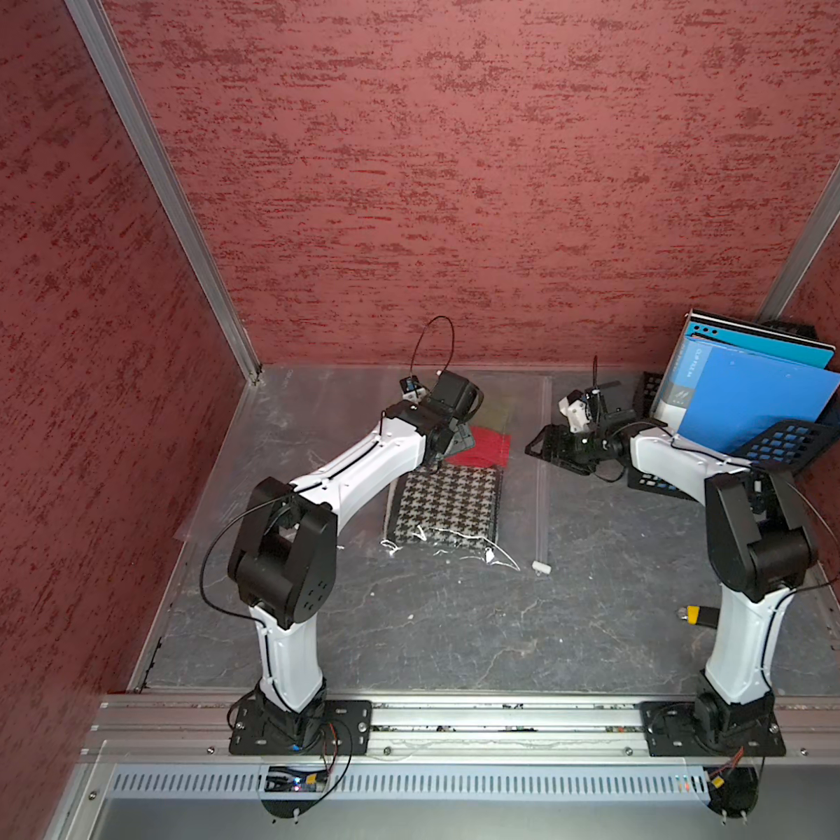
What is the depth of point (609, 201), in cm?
93.5
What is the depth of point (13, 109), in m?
0.616
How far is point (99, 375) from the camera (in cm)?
76.3
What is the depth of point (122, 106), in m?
0.795
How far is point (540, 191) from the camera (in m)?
0.915
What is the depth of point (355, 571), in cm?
92.2
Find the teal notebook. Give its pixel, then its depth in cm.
(717, 329), 87.6 cm
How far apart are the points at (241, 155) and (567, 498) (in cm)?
86.1
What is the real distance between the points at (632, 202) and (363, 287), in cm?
56.0
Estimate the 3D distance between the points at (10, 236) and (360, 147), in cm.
50.5
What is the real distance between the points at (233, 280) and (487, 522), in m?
0.738
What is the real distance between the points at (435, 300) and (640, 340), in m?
0.487
